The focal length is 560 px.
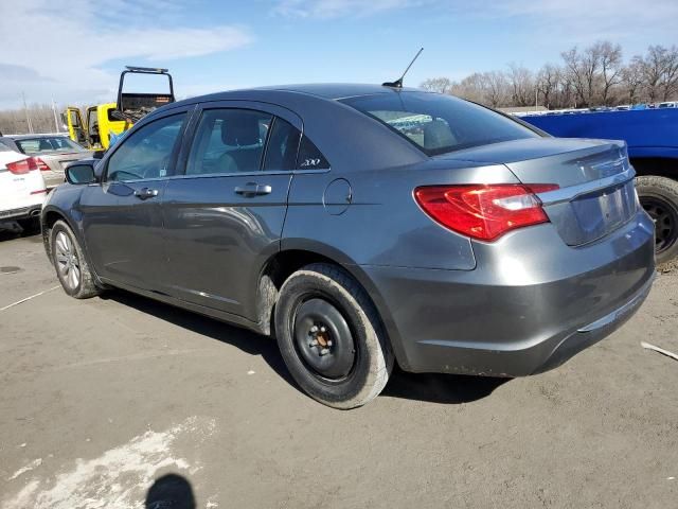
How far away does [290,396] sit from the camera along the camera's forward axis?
3244 mm

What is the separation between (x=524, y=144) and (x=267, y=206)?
135cm

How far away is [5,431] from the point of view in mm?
3055

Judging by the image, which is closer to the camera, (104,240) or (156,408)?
(156,408)

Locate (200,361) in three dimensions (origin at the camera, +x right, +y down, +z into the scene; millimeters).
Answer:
(-927, 714, 3779)

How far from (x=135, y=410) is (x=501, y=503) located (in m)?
2.03

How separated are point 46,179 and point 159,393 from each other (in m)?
8.26

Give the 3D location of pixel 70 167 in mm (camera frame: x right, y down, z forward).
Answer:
(-2244, -730, 4711)

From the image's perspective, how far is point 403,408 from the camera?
3.02m

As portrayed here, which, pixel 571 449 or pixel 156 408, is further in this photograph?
pixel 156 408

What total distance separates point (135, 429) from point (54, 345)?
64.4 inches

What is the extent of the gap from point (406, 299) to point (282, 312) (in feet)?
2.92

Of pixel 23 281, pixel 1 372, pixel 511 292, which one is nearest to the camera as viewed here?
pixel 511 292

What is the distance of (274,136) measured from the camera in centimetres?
316

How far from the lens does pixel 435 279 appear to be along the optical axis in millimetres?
2391

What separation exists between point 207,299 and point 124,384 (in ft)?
2.39

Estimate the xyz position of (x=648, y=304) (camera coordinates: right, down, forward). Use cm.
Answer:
(233, 38, 423)

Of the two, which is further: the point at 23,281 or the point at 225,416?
the point at 23,281

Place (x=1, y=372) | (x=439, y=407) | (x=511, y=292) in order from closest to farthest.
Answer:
(x=511, y=292), (x=439, y=407), (x=1, y=372)

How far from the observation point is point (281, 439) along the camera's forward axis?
2.82 metres

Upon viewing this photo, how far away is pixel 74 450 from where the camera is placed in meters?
2.84

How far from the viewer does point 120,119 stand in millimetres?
12750

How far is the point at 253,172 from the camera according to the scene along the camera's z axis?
10.5 feet
